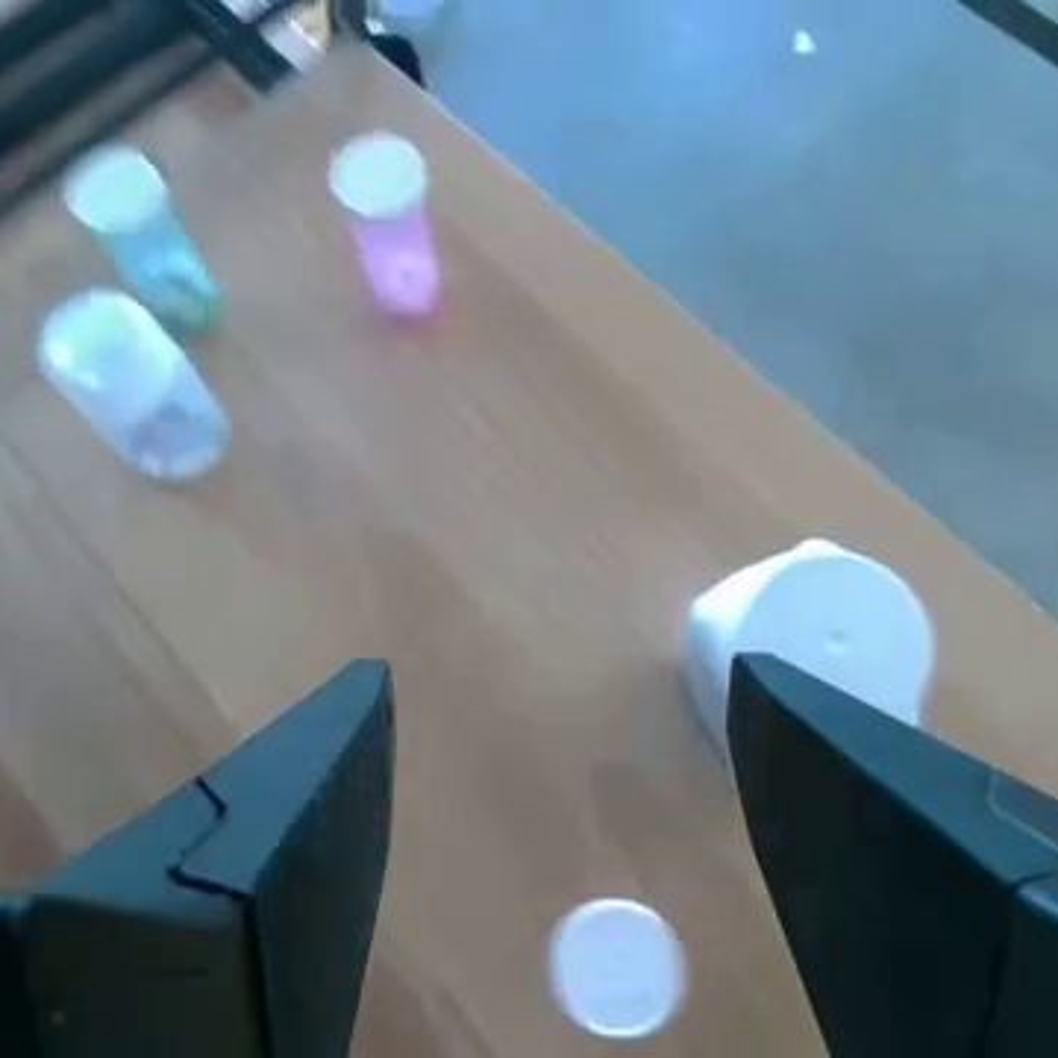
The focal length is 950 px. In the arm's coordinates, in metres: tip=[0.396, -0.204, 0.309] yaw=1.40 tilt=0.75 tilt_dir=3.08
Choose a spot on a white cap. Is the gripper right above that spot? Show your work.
White cap: at (615, 938)
Going straight down, the gripper lands at: (582, 826)
Gap right in the picture ~ 0.007 m
Gap up in the picture ~ -0.027 m
Picture right, in the arm's axes = (cos(yaw), sin(yaw)) = (cos(1.40), sin(1.40)) = (0.170, 0.985)
Picture up, in the arm's axes = (-sin(yaw), cos(yaw)) = (-0.985, 0.170)
Move = gap right * picture right + gap up * picture up = 0.007 * (0.170, 0.985) + (-0.027) * (-0.985, 0.170) = (0.028, 0.002) m
New position = tip + move = (0.396, -0.204) + (0.028, 0.002) = (0.424, -0.202) m
Distance to move = sqrt(0.028**2 + 0.002**2) = 0.028 m
Lined up (within 0.02 m)? 0.028 >= 0.02, so no
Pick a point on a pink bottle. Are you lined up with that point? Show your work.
Pink bottle: at (380, 171)
Going straight down, the gripper lands at: (582, 826)
Gap right in the picture ~ -0.050 m
Gap up in the picture ~ 0.172 m
Picture right, in the arm's axes = (cos(yaw), sin(yaw)) = (cos(1.40), sin(1.40)) = (0.170, 0.985)
Picture up, in the arm's axes = (-sin(yaw), cos(yaw)) = (-0.985, 0.170)
Move = gap right * picture right + gap up * picture up = -0.050 * (0.170, 0.985) + 0.172 * (-0.985, 0.170) = (-0.178, -0.020) m
New position = tip + move = (0.396, -0.204) + (-0.178, -0.020) = (0.218, -0.224) m
Distance to move = sqrt((-0.178)**2 + (-0.020)**2) = 0.179 m
Lined up (within 0.02 m)? 0.179 >= 0.02, so no
